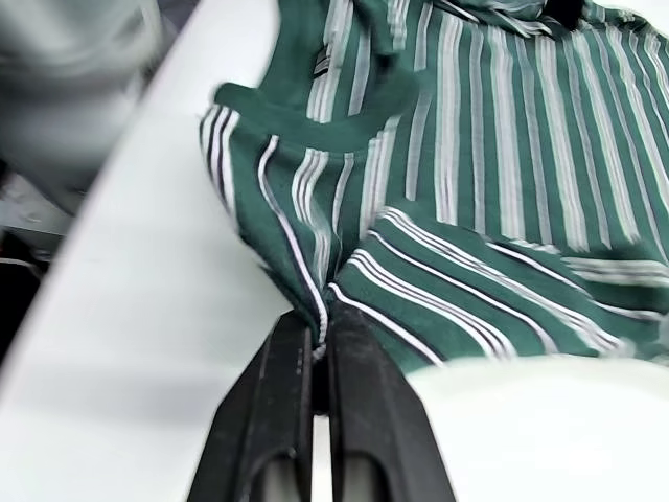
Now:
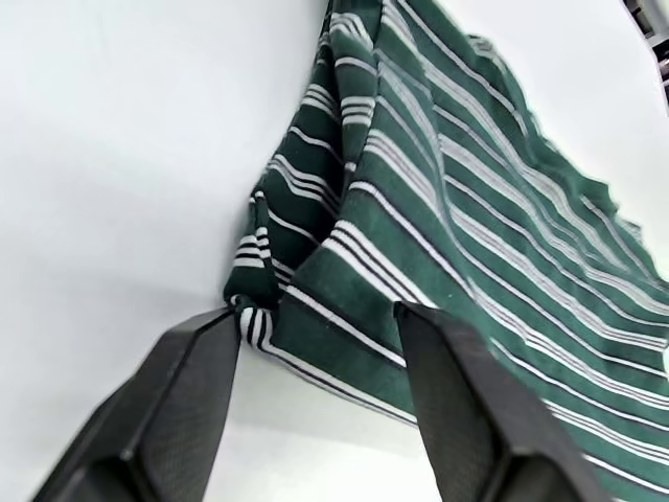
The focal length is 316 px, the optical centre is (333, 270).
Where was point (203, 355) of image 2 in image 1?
on the gripper
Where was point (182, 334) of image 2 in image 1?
on the gripper
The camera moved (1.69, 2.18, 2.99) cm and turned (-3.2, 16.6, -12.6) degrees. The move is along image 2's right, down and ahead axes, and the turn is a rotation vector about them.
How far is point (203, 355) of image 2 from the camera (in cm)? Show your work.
Same point in image 1: it moves with the camera, so can't triangulate
Depth by eye ≈ 7.1 cm
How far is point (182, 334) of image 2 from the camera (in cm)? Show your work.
Same point in image 1: it moves with the camera, so can't triangulate
Depth by eye ≈ 7.0 cm
